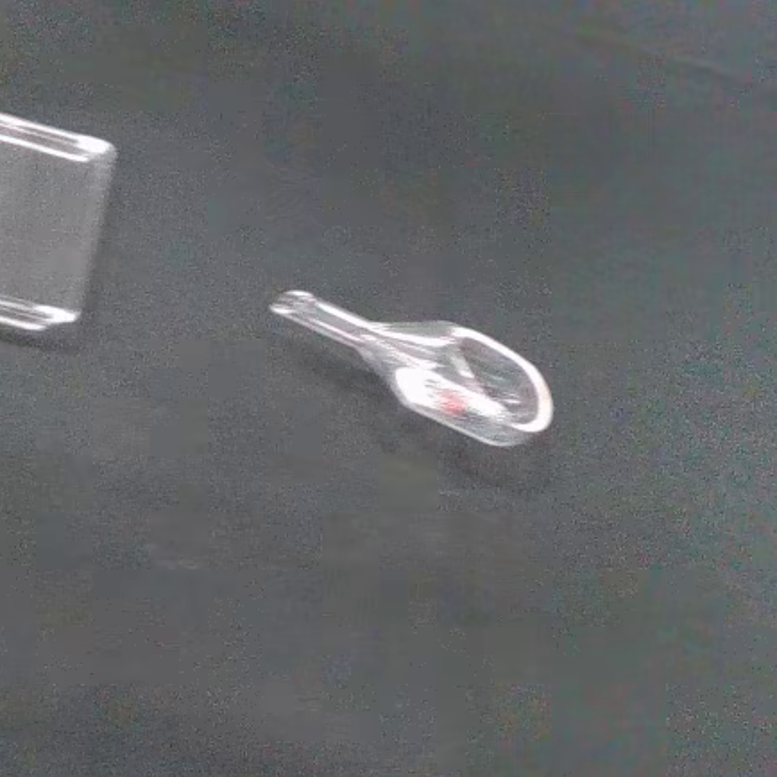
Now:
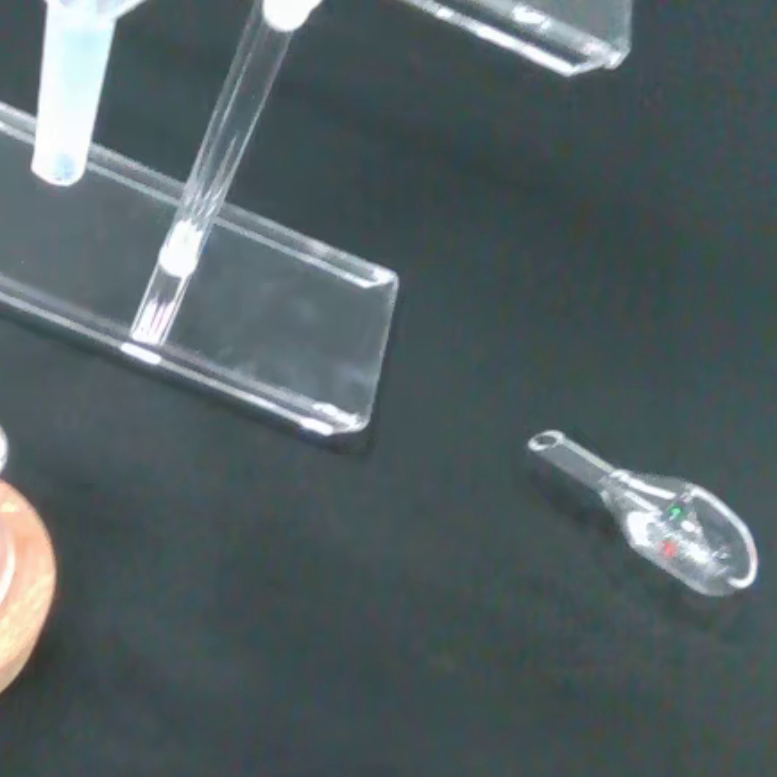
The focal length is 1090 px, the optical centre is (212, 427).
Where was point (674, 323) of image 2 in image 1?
[449, 160]
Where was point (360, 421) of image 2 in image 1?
[73, 313]
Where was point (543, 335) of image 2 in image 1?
[296, 191]
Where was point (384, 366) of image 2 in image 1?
[100, 247]
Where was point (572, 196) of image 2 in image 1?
[325, 39]
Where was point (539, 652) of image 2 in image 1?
[298, 538]
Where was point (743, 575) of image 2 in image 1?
[534, 419]
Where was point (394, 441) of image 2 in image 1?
[117, 328]
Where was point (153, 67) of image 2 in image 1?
out of view
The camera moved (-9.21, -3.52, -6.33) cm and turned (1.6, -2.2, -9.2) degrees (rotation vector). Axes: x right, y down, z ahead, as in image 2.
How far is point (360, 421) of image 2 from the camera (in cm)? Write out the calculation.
Match in image 1: (73, 313)
Lens distortion: small
Without the rotation = (73, 313) rotated by (-1.6, 2.2, 9.2) degrees = (133, 327)
Disparity in x = 133 - 360 = -227 px
Pixels from centre = 133 - 212 = -79 px
Depth = (focal length × move right - pixels from centre × move ahead) / disparity = (1090 × (-9.21) - (-79) × (-6.33)) / (-227) = (-10038.9 - 500.07) / (-227) = -10538.97 / (-227) = 46.4 cm
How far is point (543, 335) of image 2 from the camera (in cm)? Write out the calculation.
Match in image 1: (296, 191)
Lens distortion: small
Without the rotation = (296, 191) rotated by (-1.6, 2.2, 9.2) degrees = (372, 241)
Disparity in x = 372 - 543 = -171 px
Pixels from centre = 372 - 212 = 160 px
Depth = (focal length × move right - pixels from centre × move ahead) / disparity = (1090 × (-9.21) - 160 × (-6.33)) / (-171) = (-10038.9 - (-1012.8)) / (-171) = -9026.1 / (-171) = 52.8 cm
